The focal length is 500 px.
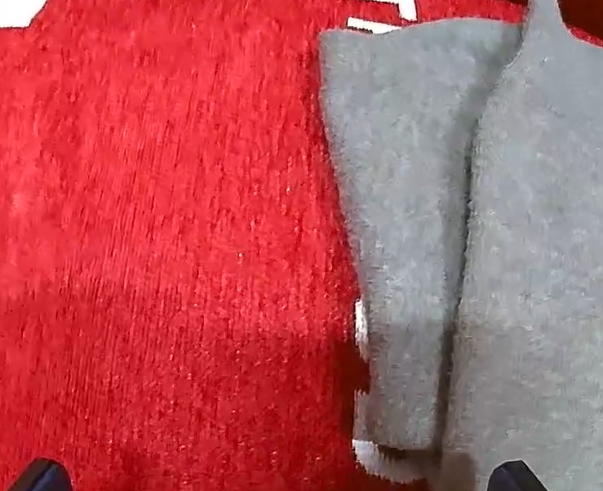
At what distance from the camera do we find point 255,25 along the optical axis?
21.4 centimetres

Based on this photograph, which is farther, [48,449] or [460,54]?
[460,54]

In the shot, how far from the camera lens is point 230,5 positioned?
0.219 meters

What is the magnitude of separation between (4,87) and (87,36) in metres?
0.046

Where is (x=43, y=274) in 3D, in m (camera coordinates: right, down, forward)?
(-0.096, 0.008, 0.170)

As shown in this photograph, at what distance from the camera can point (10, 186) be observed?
0.184 metres

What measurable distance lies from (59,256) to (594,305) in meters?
0.212

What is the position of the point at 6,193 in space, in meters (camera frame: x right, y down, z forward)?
(-0.121, -0.025, 0.183)

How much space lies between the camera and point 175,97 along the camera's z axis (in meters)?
0.199

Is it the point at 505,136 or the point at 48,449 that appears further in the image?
the point at 505,136

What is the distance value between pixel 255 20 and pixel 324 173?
0.085 meters

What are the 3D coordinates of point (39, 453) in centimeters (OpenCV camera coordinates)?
(-9.0, 6.9, 14.6)

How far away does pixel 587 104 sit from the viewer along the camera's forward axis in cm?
22.1

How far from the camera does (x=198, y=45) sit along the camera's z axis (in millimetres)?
210

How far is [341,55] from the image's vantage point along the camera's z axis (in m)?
0.205

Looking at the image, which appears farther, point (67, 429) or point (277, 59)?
point (277, 59)

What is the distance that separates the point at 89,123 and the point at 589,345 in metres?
0.222

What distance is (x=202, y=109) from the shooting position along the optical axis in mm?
197

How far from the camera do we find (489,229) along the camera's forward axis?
18.9 centimetres

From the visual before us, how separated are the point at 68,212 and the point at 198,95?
71 mm
